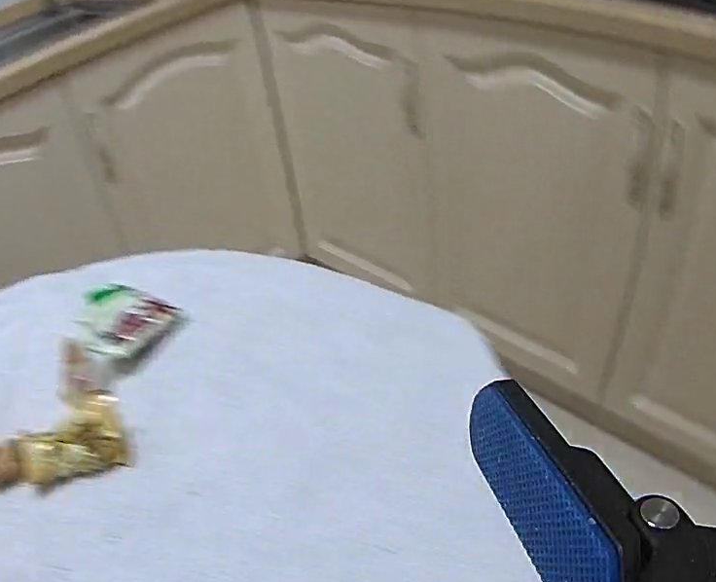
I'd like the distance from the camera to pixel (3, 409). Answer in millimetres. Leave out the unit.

388

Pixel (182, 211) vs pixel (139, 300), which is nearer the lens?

pixel (139, 300)

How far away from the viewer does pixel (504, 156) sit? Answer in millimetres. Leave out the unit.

929

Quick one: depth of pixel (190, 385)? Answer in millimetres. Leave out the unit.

403

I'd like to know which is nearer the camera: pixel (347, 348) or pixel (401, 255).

pixel (347, 348)

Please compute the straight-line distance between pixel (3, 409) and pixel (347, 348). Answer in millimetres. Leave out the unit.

260

